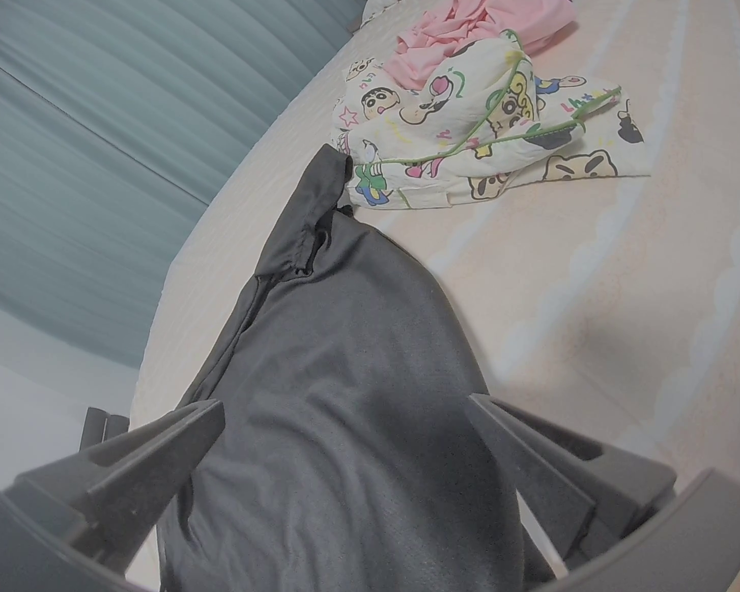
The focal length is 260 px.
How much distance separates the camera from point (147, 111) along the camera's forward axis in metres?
0.866

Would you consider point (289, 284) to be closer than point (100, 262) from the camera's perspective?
Yes

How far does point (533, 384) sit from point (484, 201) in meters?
0.125

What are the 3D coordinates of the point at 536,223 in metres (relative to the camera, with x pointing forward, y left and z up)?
(0.149, -0.106, 0.043)

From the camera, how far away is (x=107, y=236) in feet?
3.671

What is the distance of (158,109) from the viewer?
89.1 centimetres

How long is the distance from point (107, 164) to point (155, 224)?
1.534ft

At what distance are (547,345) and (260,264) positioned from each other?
0.265 meters

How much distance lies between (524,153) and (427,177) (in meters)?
0.070

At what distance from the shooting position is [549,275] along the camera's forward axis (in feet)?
0.441

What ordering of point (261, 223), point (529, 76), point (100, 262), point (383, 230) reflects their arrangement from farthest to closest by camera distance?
1. point (100, 262)
2. point (261, 223)
3. point (383, 230)
4. point (529, 76)

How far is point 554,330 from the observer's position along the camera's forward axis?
4.86 inches

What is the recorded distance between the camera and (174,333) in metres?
0.542

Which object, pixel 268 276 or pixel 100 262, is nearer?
pixel 268 276

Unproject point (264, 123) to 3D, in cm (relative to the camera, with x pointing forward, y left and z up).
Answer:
(122.3, 57.6, 97.0)

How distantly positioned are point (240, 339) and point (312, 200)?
0.188 meters

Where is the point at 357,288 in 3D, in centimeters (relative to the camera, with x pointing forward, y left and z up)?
(20.6, 1.0, 0.5)

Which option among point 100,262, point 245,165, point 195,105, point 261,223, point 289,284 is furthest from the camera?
point 100,262

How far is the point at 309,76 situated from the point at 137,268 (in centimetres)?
163.9

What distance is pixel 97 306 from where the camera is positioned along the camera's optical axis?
1313 mm

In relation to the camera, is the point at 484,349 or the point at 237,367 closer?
the point at 484,349

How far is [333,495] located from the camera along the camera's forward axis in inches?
5.65

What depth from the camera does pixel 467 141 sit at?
0.520 feet
